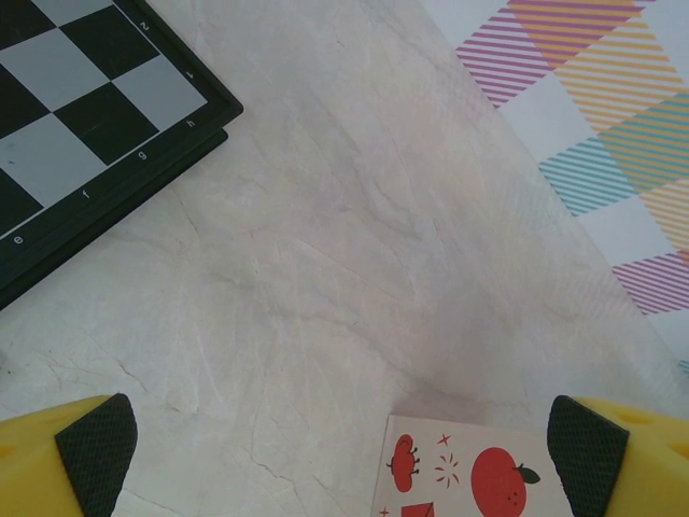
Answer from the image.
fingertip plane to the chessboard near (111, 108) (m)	0.194
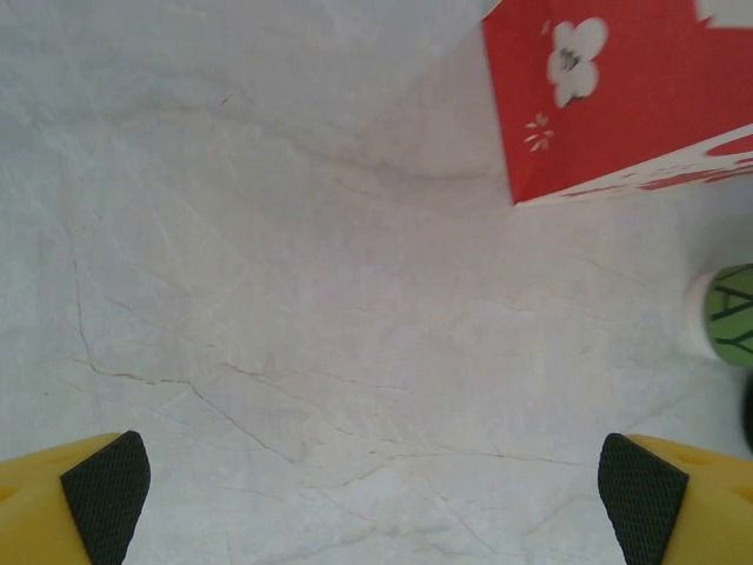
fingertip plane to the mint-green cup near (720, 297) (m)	0.186
